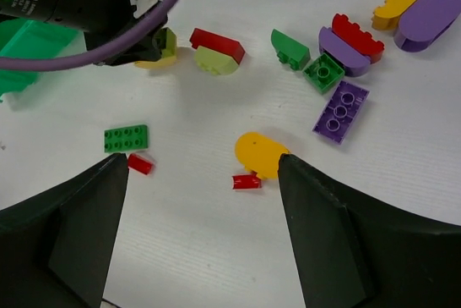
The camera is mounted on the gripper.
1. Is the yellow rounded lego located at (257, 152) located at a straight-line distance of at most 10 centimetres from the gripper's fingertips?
Nope.
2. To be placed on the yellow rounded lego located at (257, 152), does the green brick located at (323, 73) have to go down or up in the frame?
Down.
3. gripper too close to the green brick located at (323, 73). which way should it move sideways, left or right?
Left.
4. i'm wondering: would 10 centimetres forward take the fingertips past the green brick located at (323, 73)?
Nope.
